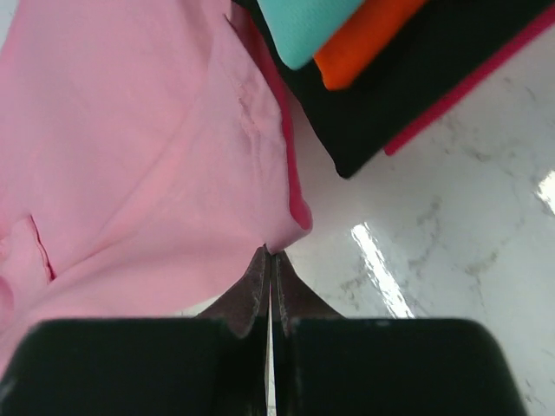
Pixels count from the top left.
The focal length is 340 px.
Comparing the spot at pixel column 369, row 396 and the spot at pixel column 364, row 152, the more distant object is the spot at pixel column 364, row 152.
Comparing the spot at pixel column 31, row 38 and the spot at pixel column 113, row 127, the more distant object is the spot at pixel column 31, row 38.
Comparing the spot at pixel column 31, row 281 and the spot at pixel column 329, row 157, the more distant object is the spot at pixel column 31, row 281.
